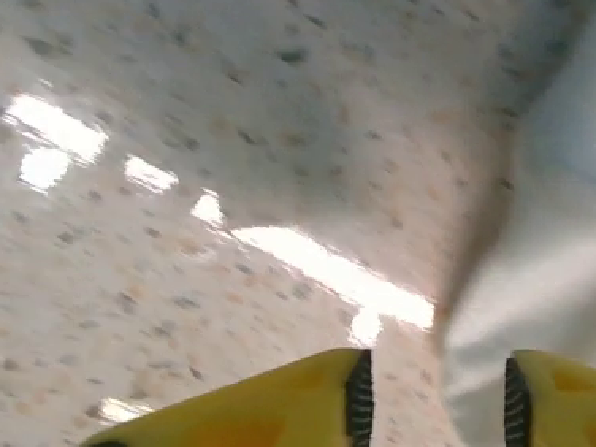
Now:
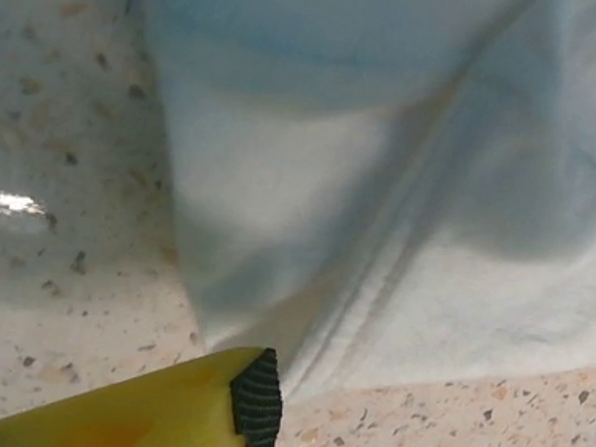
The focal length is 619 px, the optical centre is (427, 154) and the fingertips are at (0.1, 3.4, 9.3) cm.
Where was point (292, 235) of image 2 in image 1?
[536, 313]
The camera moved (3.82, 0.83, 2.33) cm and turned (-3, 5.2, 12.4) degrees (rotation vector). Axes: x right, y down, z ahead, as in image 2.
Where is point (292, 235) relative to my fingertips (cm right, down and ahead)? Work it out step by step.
In image 1: (536, 313)
Lens distortion: small
With the camera's turn undone = (536, 313) rotated by (3, -5.2, -12.4) degrees = (506, 257)
Parallax in x = 506 - 292 = 214 px
Pixels from centre = 506 - 427 = 79 px
Depth = (focal length × move right - pixels from centre × move ahead) / parallax = (619 × 3.82 - 79 × 2.33) / 214 = (2364.58 - 184.07) / 214 = 2180.51 / 214 = 10.2 cm
Right of the camera = (x - centre x) × depth / focal length = (292 - 427) × 10.2 / 619 = -2.2 cm
Down from the camera = (y - centre y) × depth / focal length = (235 - 154) × 10.2 / 619 = 1.3 cm
From the fingertips = (right, down, depth) - fingertips = (-2.2, 1.3, 10.2) - (0.1, 3.4, 9.3) = (-2.3, -2.1, 0.9) cm
Would closing now pinch that exact spot? no
